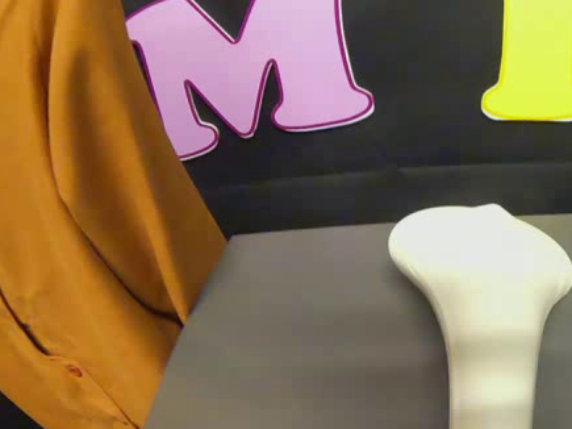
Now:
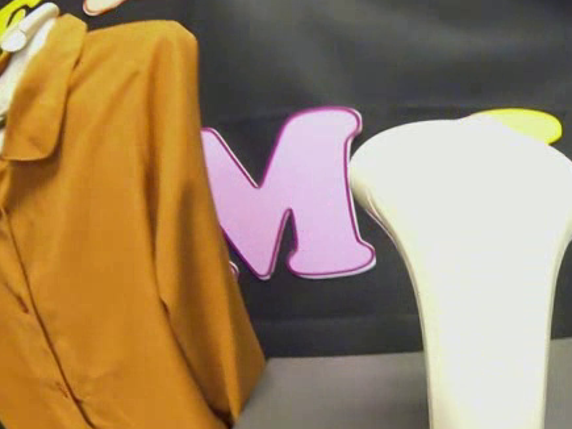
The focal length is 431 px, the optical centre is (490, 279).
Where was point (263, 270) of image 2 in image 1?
[245, 128]
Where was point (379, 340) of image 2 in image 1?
[375, 201]
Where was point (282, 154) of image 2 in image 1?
[262, 6]
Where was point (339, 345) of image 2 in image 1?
[334, 213]
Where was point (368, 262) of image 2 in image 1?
[366, 109]
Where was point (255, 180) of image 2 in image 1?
[232, 36]
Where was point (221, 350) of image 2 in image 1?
[151, 245]
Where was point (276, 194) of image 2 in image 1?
[257, 46]
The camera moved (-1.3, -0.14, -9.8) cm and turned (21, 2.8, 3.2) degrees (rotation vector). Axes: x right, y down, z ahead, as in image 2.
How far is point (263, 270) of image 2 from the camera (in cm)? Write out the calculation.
Same point in image 1: (245, 128)
Lens distortion: too large to triangulate
Depth by eye ≈ 68.0 cm
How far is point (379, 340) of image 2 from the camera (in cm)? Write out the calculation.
Same point in image 1: (375, 201)
Lens distortion: too large to triangulate
Depth by eye ≈ 79.2 cm
